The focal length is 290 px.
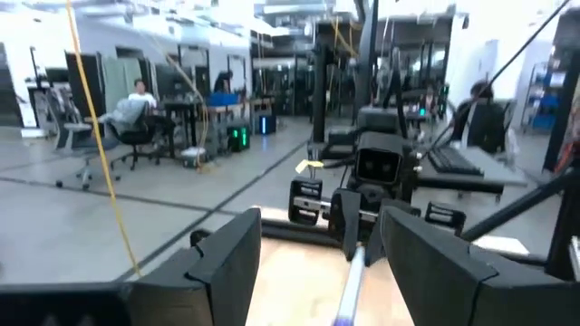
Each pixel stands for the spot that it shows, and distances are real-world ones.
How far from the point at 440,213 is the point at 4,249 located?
2.97m

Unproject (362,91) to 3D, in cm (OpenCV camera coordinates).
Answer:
(28.7, -30.5, 119.3)

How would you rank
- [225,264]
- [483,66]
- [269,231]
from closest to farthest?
[225,264]
[269,231]
[483,66]

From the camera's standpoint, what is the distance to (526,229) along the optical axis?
2.50 meters

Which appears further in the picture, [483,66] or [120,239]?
[483,66]

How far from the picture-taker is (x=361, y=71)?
3.811 feet

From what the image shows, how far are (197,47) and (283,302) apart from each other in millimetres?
5700

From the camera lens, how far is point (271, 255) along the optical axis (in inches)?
26.82

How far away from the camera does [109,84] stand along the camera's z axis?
468.1cm

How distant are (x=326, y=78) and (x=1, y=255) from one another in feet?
8.41

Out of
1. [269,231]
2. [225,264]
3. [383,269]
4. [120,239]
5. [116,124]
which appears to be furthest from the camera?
[116,124]

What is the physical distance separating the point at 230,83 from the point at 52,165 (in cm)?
312.3

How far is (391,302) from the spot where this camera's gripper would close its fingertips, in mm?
519

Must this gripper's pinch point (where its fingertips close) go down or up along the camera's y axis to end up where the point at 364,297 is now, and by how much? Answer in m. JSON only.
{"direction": "down", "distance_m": 0.230}

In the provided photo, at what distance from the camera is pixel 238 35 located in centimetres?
552.1

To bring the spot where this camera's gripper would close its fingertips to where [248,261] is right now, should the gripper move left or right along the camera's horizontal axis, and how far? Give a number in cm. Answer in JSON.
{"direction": "left", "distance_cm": 2.3}

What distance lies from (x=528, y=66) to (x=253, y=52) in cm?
480.3

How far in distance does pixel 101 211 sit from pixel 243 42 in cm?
402.8

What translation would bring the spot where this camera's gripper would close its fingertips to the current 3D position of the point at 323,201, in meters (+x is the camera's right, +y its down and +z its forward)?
(0.027, 0.022, 0.232)

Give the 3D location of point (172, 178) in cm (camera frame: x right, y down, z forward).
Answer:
(-154.8, 16.7, 377.8)

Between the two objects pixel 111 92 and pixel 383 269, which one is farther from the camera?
pixel 111 92

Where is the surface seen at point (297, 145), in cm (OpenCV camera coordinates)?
(10.0, -39.1, 559.3)

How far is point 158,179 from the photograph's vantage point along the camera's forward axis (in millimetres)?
3724

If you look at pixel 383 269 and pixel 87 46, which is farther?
pixel 87 46

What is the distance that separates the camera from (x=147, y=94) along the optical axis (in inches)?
170.42

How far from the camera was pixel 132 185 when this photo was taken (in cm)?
352.0

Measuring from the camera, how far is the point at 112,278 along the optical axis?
1.86 meters
